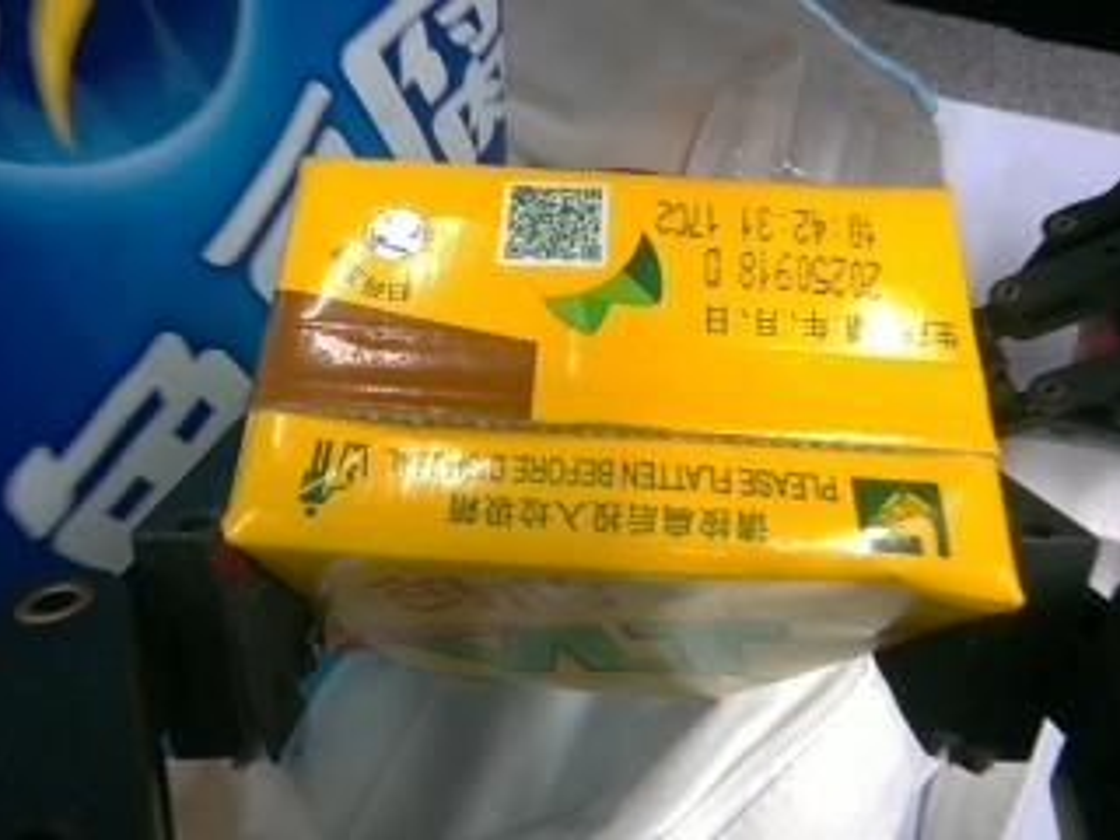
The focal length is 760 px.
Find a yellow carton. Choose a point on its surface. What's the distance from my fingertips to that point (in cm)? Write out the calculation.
Where the fingertips would meet: at (571, 434), depth ≈ 11.2 cm
Yellow carton: at (621, 470), depth ≈ 6.9 cm
Ahead = object depth − fingertip depth = 6.9 − 11.2 = -4.3 cm
Right of the fingertips ≈ 0.1 cm
Down from the fingertips ≈ 0.3 cm
Distance = √(ahead² + right² + down²) = √((-4.3)² + 0.1² + 0.3²) = 4.3 cm
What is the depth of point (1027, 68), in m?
1.02
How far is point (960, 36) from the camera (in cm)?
105.3
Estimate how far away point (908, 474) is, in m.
0.07
